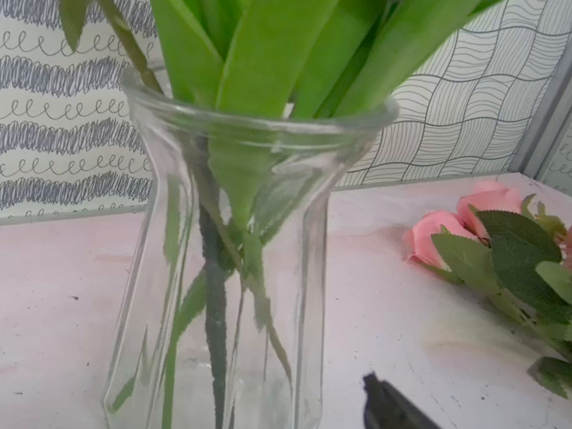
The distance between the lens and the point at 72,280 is 11 in.
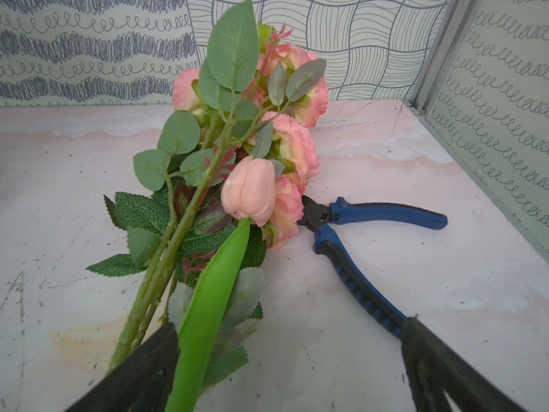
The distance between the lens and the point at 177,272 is 6 in.
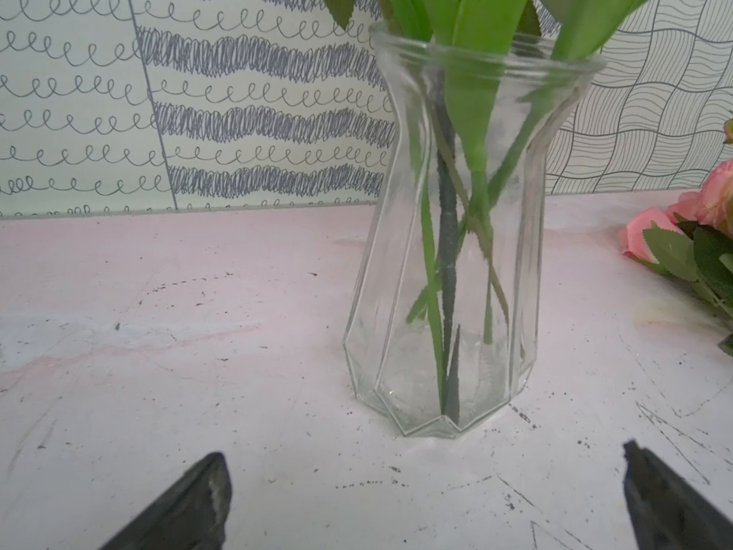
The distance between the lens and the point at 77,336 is 11 in.
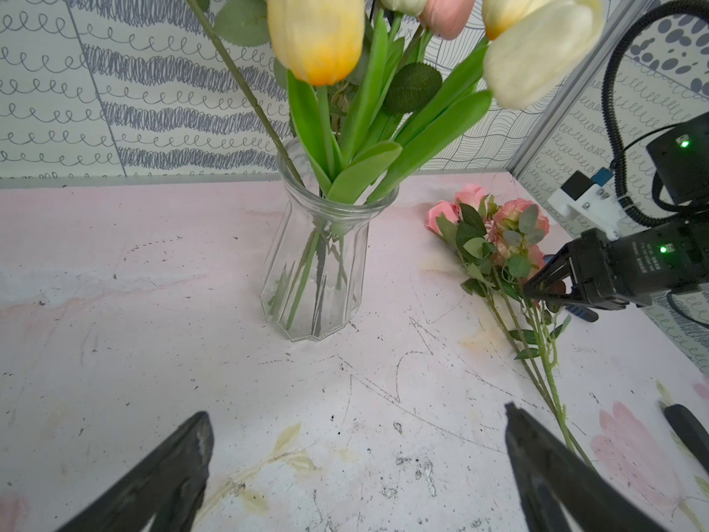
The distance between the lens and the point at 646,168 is 21 in.
